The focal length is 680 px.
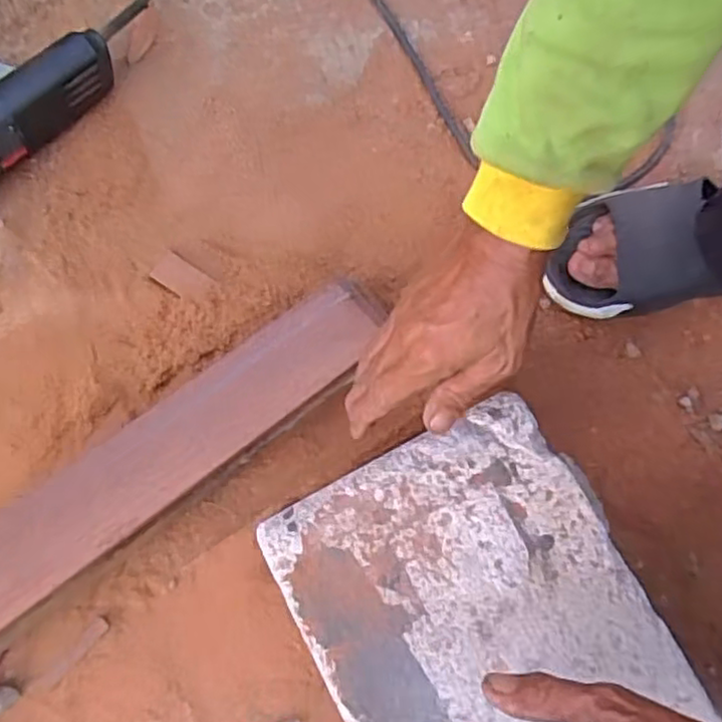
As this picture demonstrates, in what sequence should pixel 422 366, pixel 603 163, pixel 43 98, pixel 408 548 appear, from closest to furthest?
pixel 603 163, pixel 422 366, pixel 408 548, pixel 43 98

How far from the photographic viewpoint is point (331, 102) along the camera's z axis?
621mm

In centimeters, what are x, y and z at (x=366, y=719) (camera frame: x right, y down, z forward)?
(0.1, 21.1, 41.6)

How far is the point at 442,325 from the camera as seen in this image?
1.234 feet

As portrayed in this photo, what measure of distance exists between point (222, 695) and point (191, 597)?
7.2cm

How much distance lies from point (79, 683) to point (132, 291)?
30.5 centimetres

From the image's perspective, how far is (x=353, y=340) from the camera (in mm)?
514

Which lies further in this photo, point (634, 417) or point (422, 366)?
point (634, 417)

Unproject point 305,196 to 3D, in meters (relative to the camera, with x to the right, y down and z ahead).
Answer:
(-0.051, -0.149, 0.603)

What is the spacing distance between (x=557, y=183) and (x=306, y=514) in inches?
9.79

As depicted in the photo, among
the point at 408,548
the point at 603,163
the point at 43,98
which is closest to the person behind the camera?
the point at 603,163

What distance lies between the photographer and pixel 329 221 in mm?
597

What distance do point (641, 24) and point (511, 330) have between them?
0.156m

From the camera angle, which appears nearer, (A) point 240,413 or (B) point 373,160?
(A) point 240,413

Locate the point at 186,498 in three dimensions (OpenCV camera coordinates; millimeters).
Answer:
(-126, 98, 482)

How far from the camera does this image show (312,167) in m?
0.611

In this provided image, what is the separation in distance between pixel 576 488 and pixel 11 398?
0.426 m

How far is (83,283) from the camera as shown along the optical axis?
0.551 meters

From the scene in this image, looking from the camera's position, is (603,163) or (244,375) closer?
(603,163)

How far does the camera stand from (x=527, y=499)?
446 mm

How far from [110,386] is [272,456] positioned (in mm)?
139

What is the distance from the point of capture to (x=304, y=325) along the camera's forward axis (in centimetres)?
51.3

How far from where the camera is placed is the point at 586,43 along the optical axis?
296mm
